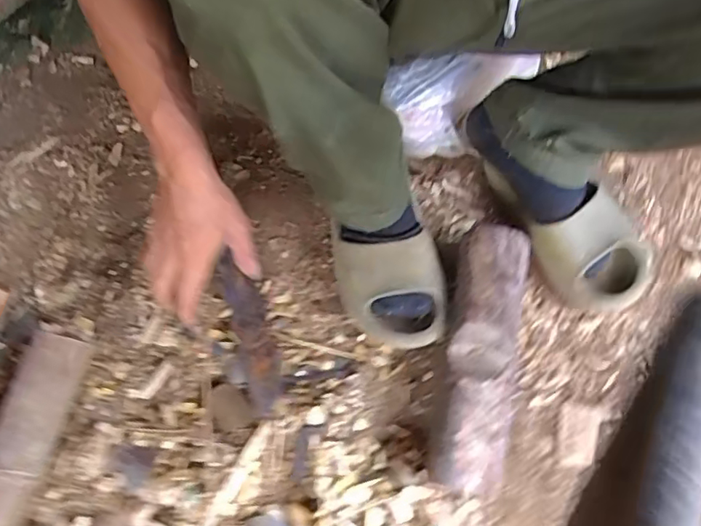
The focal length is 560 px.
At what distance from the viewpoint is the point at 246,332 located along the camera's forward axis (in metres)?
0.61

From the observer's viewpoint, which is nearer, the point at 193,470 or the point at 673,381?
the point at 673,381

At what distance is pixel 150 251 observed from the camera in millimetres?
539

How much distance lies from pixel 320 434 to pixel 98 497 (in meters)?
0.23

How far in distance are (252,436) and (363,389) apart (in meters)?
0.12

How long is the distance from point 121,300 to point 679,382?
1.825ft

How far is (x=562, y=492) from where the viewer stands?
21.71 inches

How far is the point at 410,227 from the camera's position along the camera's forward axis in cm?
60.3

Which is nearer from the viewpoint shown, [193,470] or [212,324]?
[193,470]

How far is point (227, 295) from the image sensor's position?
0.63 metres

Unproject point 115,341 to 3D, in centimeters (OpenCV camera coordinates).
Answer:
(-26.6, 9.0, 63.5)

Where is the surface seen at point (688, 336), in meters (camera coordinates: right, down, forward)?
(0.228, 0.050, 0.378)

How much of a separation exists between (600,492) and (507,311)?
29.0 centimetres

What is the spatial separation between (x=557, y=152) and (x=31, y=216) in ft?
2.06

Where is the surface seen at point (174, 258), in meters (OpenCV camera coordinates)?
(-0.166, -0.004, 0.528)

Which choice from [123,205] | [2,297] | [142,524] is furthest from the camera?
[123,205]

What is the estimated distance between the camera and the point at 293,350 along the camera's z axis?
0.61 m

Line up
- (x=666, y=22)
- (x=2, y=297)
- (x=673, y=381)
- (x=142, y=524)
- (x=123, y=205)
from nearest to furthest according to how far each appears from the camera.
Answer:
(x=673, y=381), (x=666, y=22), (x=142, y=524), (x=2, y=297), (x=123, y=205)

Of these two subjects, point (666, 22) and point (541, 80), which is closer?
point (666, 22)

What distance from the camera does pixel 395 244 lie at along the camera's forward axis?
0.59m

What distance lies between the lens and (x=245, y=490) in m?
0.56

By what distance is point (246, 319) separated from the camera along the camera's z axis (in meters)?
0.61

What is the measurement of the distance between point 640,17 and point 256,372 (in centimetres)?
48.1
